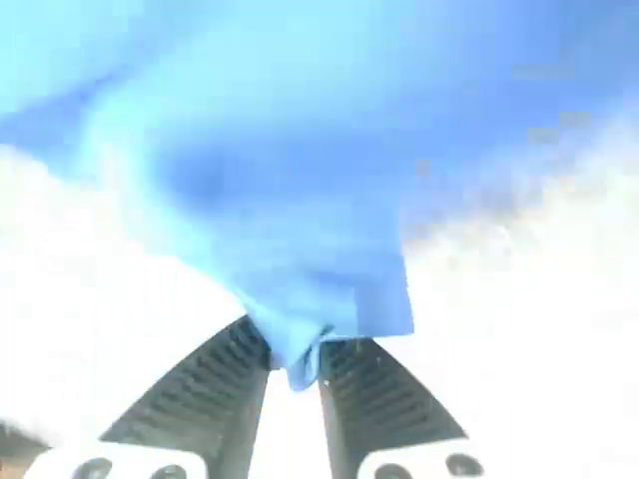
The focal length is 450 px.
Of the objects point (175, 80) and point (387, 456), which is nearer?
point (387, 456)

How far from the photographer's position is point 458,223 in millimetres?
133

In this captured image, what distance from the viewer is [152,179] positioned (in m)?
0.121

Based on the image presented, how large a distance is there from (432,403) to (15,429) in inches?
9.20

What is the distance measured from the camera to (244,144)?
0.117 m

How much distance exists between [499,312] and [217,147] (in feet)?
0.340

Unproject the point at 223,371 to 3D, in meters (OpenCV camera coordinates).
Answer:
(-0.024, 0.030, 0.102)

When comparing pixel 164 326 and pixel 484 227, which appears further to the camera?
pixel 164 326

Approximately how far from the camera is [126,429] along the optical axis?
0.268 ft

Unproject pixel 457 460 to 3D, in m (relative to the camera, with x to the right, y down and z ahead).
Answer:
(0.022, 0.038, 0.077)

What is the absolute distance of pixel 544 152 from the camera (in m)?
0.115

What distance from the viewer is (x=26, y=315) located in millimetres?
171

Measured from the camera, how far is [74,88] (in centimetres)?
11.0

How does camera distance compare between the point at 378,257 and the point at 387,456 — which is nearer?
the point at 387,456

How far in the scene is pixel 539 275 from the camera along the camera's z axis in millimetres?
139

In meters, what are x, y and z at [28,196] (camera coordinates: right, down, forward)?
(-0.090, -0.013, 0.135)

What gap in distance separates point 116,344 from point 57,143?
0.090 m

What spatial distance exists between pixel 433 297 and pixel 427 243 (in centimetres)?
2.3

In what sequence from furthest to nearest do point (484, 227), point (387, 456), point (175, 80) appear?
point (484, 227)
point (175, 80)
point (387, 456)

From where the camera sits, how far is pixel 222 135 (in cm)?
11.6

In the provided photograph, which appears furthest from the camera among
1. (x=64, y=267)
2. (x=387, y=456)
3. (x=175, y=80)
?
(x=64, y=267)

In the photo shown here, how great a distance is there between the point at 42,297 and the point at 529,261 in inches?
6.61
